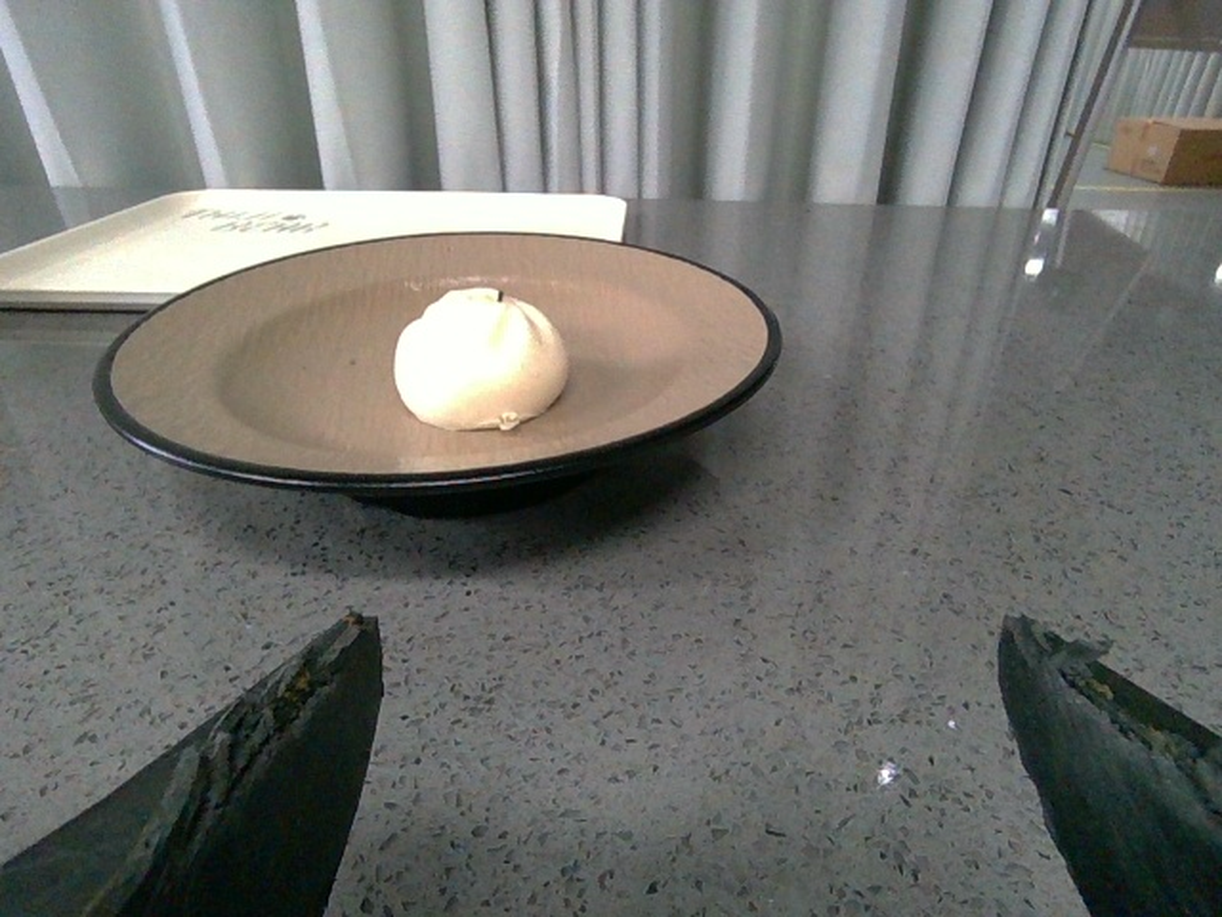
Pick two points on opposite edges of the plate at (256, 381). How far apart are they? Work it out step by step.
True size ~ 20.8 cm
Edge pixels: (96, 381), (780, 349)
Size in the image = sqrt((780 - 96)**2 + (381 - 349)**2) = 685 px
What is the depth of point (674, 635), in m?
0.20
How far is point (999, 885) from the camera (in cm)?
14.2
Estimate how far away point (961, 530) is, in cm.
24.3
